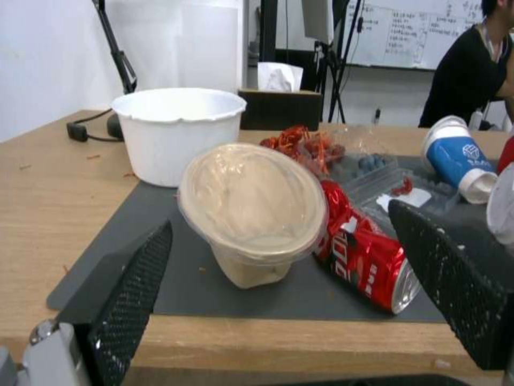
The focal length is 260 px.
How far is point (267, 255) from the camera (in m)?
0.192
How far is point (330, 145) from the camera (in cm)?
51.6
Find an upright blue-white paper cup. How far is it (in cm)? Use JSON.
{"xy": [461, 161], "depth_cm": 44.6}
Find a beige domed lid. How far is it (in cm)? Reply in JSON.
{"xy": [251, 208], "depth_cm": 28.9}
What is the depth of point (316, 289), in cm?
25.9
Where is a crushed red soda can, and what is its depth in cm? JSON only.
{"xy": [369, 258], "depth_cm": 23.6}
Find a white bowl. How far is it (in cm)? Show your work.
Pixel: (179, 129)
Edge pixels: (125, 142), (239, 130)
Span in the image = sqrt((239 - 125)**2 + (142 - 130)**2) = 115 px
Actual span ~ 18.1 cm
Depth = focal length * actual span / span in the image = 260 * 18.1 / 115 = 40.9 cm
